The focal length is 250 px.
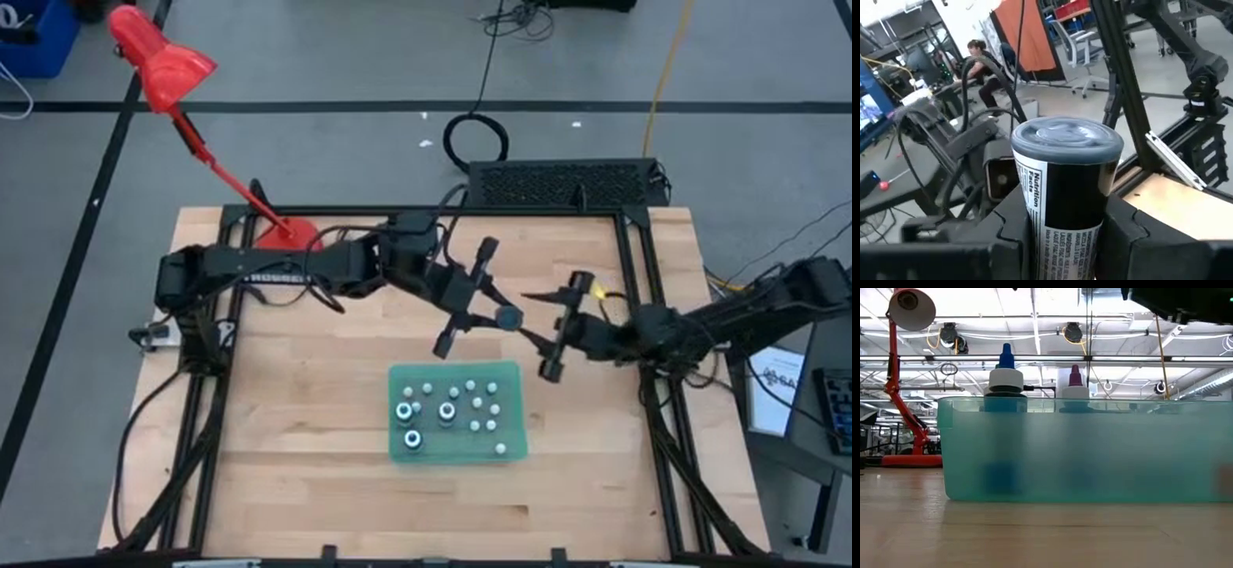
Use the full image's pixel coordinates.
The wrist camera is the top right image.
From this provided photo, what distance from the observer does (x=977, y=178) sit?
0.881ft

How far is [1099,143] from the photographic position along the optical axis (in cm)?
6.9

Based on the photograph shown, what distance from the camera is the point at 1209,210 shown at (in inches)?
18.51

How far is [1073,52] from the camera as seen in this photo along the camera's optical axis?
3.472 m

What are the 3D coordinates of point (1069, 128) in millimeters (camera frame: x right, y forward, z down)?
(7, 78, -3)

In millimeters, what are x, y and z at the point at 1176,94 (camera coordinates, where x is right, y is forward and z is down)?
(1352, 2720, -476)

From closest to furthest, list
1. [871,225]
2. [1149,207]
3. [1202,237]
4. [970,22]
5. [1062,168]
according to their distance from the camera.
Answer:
[1062,168] → [1202,237] → [1149,207] → [871,225] → [970,22]

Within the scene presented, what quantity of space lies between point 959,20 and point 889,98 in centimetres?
418.2

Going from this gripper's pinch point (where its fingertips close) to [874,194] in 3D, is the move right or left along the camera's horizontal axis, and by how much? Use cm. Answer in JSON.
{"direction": "left", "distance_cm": 58.1}

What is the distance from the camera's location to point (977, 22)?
5.028 m

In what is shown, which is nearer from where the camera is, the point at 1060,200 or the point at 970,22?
the point at 1060,200

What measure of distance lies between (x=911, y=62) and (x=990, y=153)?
3748 millimetres

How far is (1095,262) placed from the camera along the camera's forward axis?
0.083 m

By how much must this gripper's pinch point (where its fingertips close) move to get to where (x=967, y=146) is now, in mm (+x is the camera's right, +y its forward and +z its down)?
(-89, 156, -13)

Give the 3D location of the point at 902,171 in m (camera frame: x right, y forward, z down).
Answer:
(-0.524, 0.878, 0.114)

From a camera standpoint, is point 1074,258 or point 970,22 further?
point 970,22

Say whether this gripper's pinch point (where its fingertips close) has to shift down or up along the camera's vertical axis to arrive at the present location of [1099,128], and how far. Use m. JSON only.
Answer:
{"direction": "up", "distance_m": 0.024}

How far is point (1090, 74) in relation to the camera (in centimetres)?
395.7

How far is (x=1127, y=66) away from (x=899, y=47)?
485.2 centimetres

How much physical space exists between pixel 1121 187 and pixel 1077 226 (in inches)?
21.53

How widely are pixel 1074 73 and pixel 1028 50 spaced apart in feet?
3.227

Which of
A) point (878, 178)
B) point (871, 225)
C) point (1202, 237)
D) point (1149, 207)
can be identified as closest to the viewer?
point (1202, 237)

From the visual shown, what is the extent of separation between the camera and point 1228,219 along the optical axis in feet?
1.449

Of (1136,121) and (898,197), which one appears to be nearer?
(1136,121)

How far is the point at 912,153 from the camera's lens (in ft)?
3.355

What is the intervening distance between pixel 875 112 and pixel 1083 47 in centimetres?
291.7

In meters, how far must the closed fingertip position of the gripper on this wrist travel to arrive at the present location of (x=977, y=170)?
0.177
